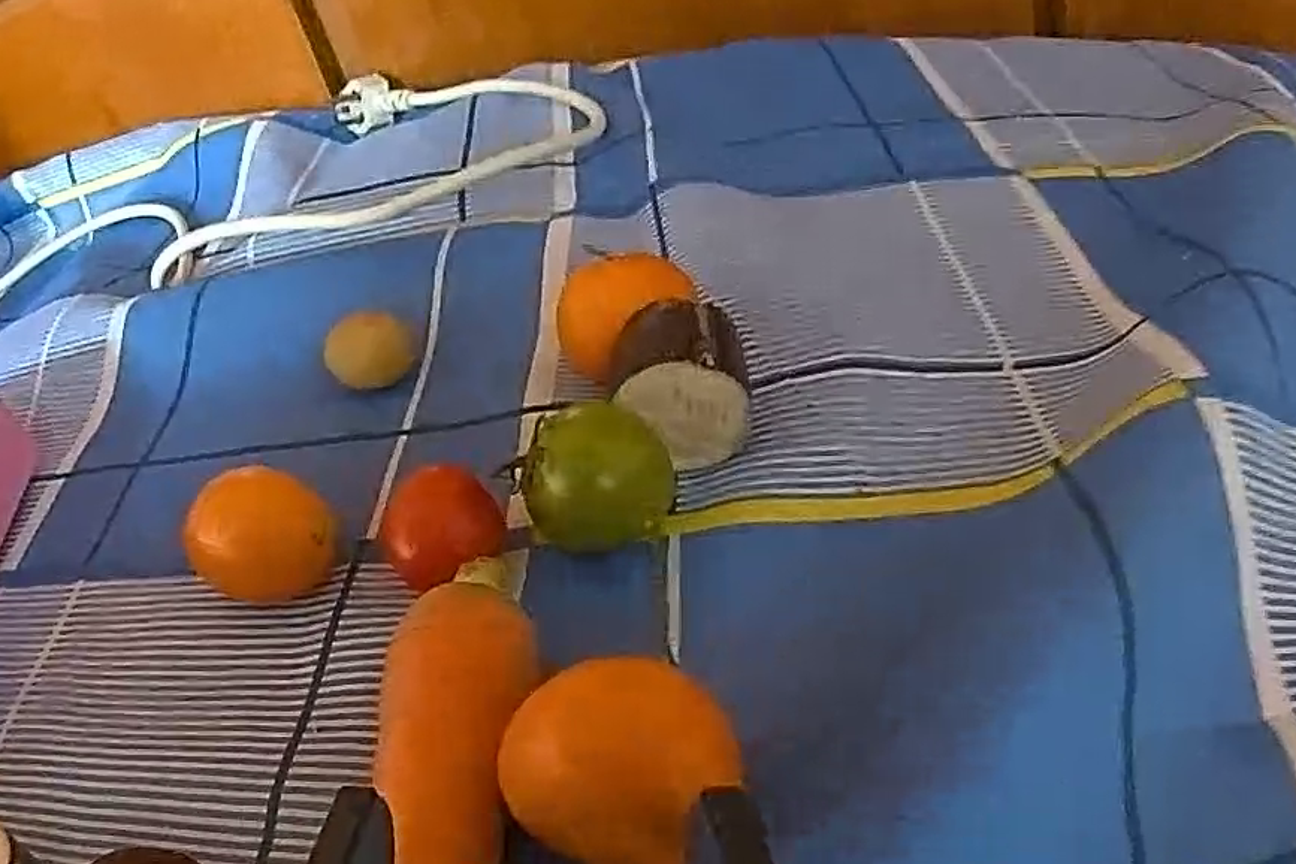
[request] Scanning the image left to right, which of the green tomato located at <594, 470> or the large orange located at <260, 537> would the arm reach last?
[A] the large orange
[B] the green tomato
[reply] B
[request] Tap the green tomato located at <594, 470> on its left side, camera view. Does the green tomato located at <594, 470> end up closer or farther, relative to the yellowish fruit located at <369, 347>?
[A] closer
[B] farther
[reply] B
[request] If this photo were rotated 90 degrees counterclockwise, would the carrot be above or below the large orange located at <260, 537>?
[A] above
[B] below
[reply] A
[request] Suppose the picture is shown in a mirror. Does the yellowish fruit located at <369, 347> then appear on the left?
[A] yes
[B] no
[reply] B
